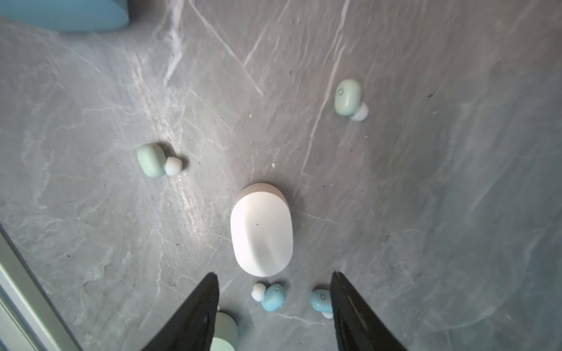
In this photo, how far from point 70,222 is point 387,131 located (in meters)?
0.241

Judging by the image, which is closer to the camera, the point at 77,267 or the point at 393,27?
the point at 393,27

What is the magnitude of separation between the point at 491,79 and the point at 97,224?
0.302 metres

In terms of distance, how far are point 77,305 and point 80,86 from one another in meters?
0.163

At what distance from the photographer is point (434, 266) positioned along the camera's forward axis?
0.574ft

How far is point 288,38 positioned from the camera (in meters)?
0.126

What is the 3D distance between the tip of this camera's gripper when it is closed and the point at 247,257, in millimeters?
39

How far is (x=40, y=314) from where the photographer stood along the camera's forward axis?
165 mm

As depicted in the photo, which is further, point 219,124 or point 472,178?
point 472,178

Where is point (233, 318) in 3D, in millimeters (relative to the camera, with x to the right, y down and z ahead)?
(-36, 122, 173)

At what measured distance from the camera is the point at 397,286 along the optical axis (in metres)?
0.177

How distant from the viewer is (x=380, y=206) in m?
0.158

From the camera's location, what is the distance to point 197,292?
7.9cm

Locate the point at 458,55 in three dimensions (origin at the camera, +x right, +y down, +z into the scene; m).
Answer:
(0.126, -0.073, 0.135)

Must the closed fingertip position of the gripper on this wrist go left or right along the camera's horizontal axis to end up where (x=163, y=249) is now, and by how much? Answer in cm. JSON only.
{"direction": "left", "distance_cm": 8.6}

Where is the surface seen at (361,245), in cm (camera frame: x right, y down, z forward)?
(7.2, 5.9, 16.5)

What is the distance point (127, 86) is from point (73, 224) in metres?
0.105

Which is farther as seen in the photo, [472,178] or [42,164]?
[472,178]

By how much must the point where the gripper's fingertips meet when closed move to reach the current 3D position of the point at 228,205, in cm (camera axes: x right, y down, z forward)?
(-3.4, -2.5, 5.5)

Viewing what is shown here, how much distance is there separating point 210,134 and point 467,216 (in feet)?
0.711

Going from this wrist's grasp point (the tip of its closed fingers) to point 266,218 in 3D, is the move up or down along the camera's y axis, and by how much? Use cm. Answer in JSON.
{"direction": "up", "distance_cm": 2.2}

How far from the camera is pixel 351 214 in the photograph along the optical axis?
157 millimetres

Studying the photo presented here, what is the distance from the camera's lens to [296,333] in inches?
7.18

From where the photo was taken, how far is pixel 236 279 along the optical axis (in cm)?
16.5

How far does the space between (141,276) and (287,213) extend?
0.428 ft
